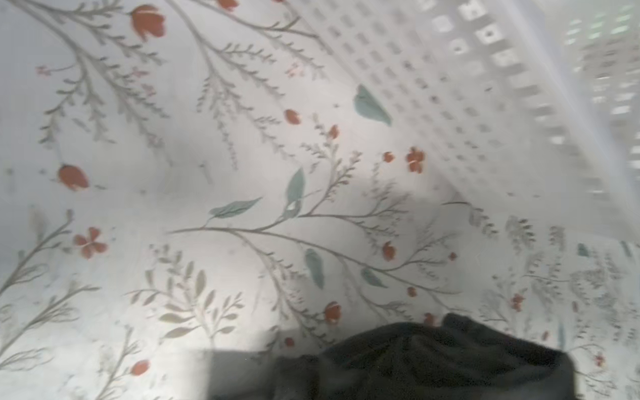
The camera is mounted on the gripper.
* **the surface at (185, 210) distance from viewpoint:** 152 millimeters
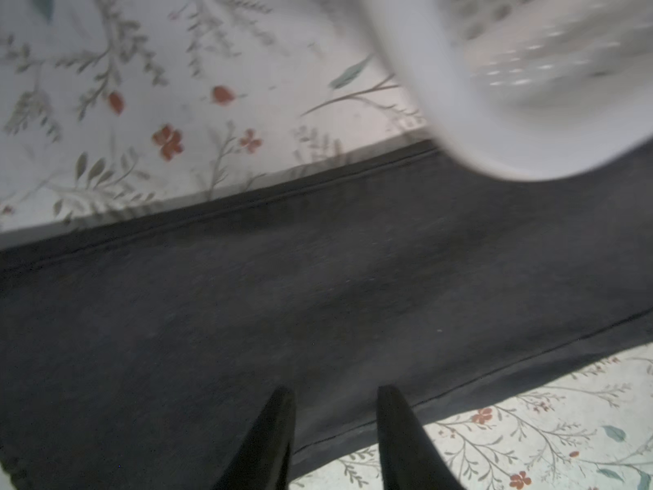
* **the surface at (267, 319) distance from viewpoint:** 177 millimeters
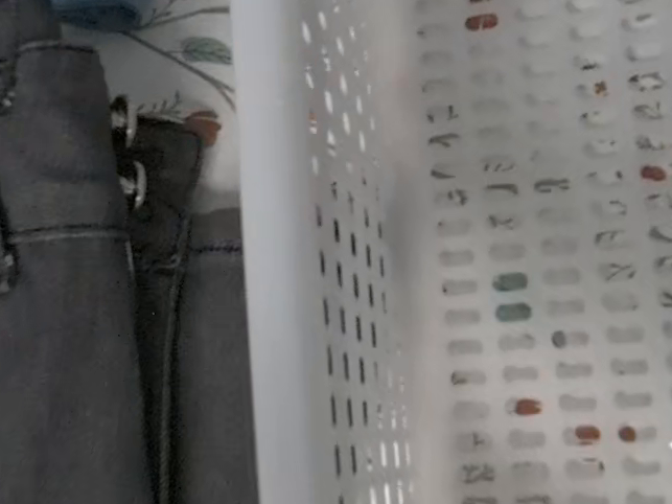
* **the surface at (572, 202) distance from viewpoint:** 250 millimeters
